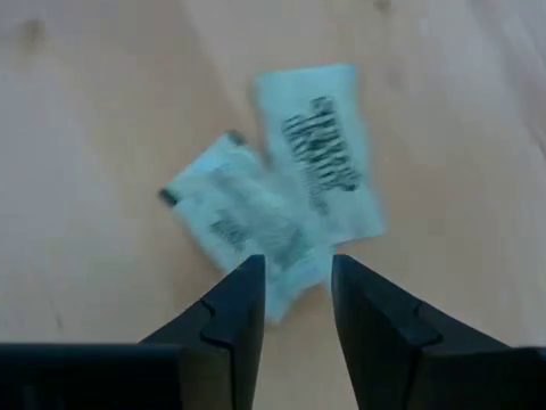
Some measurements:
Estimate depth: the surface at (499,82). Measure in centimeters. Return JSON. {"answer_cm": 12.8}
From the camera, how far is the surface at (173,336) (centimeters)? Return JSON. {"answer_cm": 6.0}
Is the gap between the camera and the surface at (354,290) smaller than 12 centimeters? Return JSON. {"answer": true}
